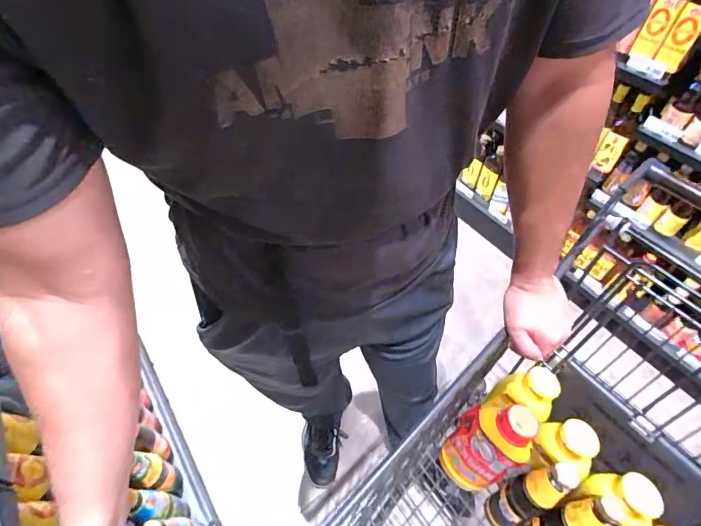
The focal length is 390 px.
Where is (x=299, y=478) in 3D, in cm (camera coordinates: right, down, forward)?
(-13.8, 58.9, 113.2)

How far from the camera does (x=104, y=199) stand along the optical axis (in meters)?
0.286

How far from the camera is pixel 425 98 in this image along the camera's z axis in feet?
0.871

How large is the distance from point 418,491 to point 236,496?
589 millimetres

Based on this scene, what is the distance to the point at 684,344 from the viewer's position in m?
1.160

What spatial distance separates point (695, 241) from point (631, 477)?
853mm

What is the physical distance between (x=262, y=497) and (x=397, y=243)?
38.91 inches

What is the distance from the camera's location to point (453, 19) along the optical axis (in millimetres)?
221

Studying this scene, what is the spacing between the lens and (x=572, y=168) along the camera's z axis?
1.184 ft

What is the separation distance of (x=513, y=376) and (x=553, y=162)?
44.2 cm

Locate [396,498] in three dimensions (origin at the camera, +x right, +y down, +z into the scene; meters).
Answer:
(0.082, 0.408, 0.713)

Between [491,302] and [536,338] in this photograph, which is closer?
[536,338]

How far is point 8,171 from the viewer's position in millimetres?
221

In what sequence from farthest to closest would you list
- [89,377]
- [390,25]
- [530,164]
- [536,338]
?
[536,338] > [530,164] > [89,377] > [390,25]

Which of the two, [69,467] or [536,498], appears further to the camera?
[536,498]

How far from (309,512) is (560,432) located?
754 mm

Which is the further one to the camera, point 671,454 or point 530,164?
point 671,454

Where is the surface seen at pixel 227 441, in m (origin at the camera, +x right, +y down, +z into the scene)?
(-0.342, 0.495, 1.152)

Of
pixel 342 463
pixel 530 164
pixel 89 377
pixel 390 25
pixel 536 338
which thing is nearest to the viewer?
pixel 390 25

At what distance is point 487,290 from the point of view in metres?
1.459

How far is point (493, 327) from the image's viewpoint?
1.352m

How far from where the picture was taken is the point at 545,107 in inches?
13.54

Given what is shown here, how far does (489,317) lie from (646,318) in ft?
1.626
